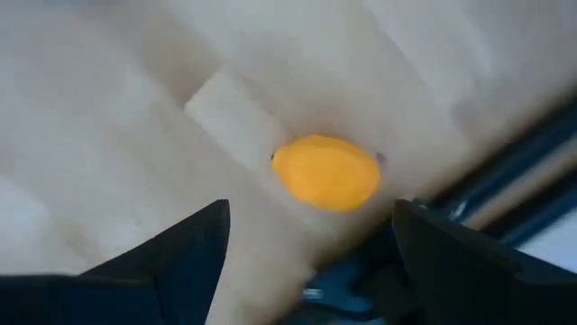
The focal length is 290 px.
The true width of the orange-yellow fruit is 4.6 centimetres.
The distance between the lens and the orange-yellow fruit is 18.2 centimetres.
